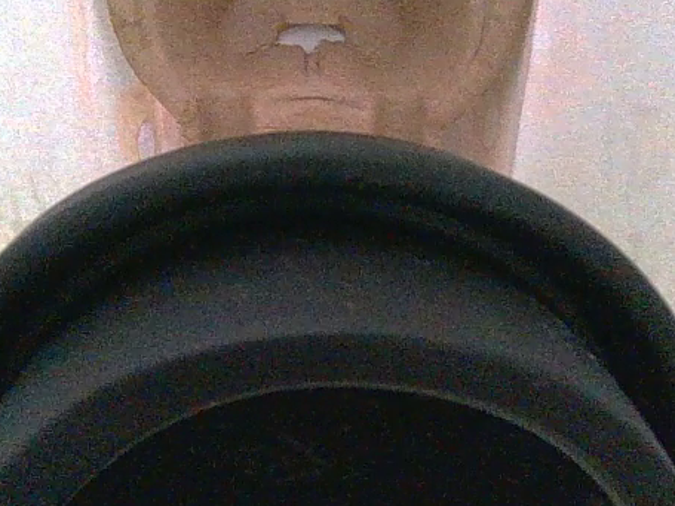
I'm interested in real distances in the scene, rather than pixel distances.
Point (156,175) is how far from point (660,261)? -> 21.8 cm
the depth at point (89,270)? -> 6.6 cm
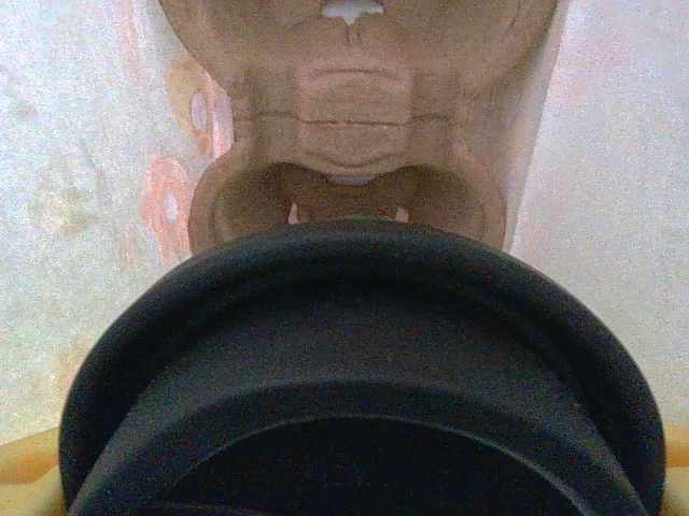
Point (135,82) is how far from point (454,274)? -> 15.8 cm
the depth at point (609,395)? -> 6.9 cm
